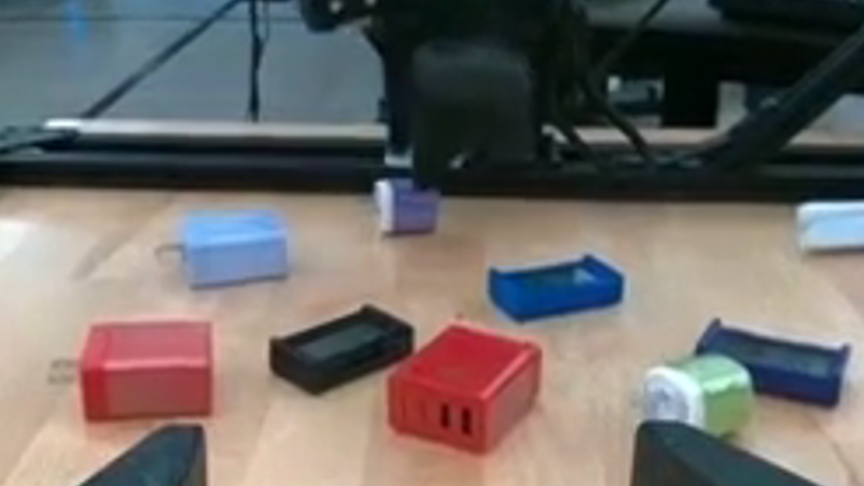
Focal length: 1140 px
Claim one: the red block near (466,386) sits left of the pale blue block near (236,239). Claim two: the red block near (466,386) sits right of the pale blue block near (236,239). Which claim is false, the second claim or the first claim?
the first claim

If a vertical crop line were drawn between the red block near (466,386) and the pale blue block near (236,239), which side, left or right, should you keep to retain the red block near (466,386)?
right

